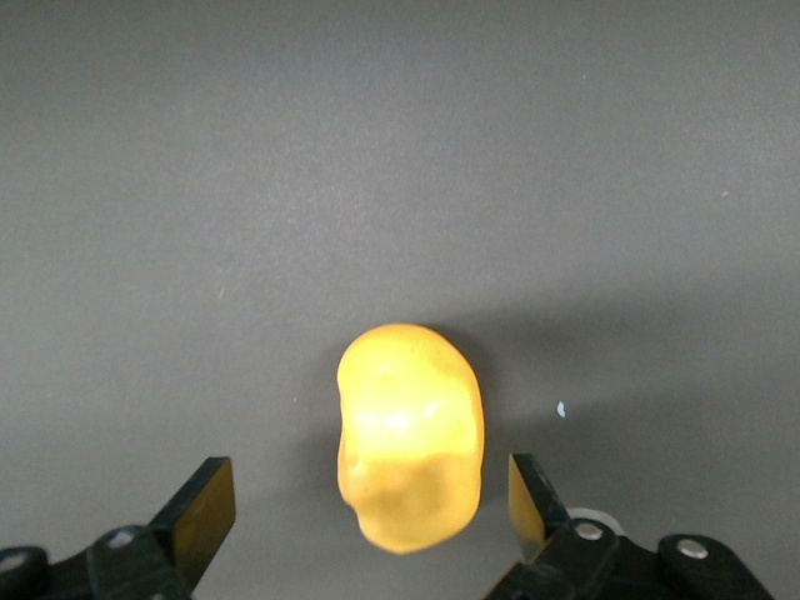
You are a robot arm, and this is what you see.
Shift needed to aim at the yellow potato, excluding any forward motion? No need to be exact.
Right 1 centimetre / up 2 centimetres
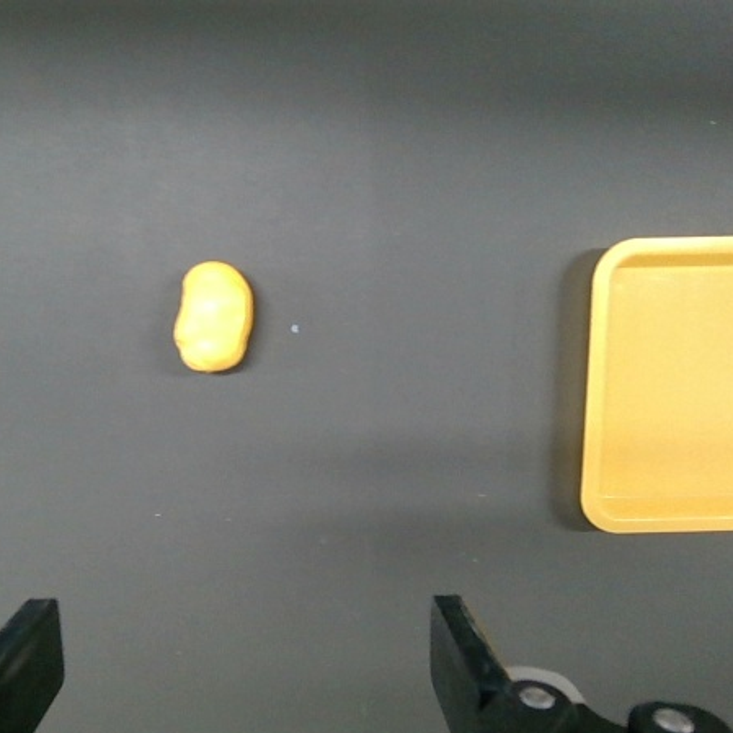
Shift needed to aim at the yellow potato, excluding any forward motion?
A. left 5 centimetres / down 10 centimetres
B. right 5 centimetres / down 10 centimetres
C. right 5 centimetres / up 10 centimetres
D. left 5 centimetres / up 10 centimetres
D
